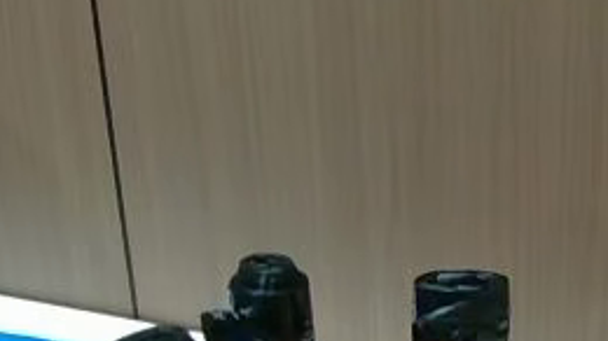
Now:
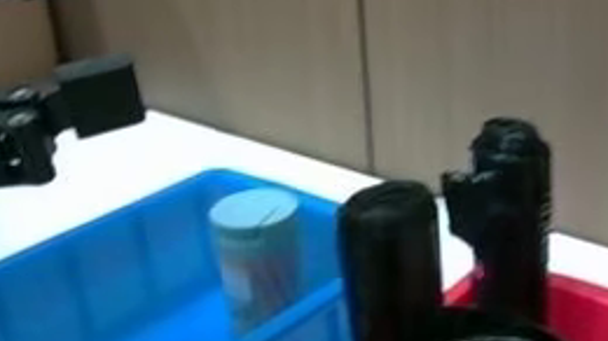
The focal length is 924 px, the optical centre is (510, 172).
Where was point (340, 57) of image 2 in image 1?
[94, 201]
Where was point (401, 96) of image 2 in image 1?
[161, 236]
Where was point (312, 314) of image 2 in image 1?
out of view
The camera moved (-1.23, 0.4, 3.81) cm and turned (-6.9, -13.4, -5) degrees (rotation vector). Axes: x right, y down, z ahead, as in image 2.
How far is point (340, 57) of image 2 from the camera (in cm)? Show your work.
In image 1: (94, 201)
Lens distortion: small
Without the rotation = (94, 201) rotated by (6.9, 13.4, 5) degrees = (335, 66)
Disparity in y = 66 - 57 = 9 px, too small to triangulate
Estimated depth ≈ 74.2 cm
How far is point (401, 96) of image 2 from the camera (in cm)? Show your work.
In image 1: (161, 236)
Lens distortion: small
Without the rotation = (161, 236) rotated by (6.9, 13.4, 5) degrees = (392, 104)
Disparity in x = 392 - 401 = -9 px, too small to triangulate
Estimated depth ≈ 72.4 cm
